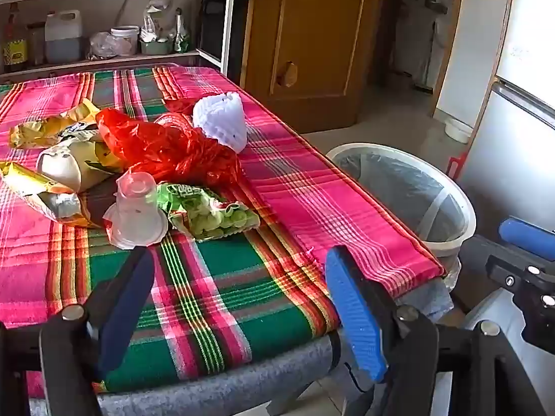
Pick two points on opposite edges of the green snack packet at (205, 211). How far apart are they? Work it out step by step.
Actual size ≈ 3.3 cm
Edge pixels: (195, 239), (213, 193)
Apparent size = √((213 - 195)² + (239 - 193)²) = 49 px
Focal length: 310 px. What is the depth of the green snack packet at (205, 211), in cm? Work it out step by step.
Depth = focal length · actual size / apparent size = 310 · 3.3 / 49 = 20.9 cm
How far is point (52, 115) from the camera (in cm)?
37.4
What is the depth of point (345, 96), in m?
1.635
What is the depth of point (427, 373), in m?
0.048
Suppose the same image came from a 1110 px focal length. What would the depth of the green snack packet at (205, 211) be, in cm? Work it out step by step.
Depth = focal length · actual size / apparent size = 1110 · 3.3 / 49 = 74.8 cm
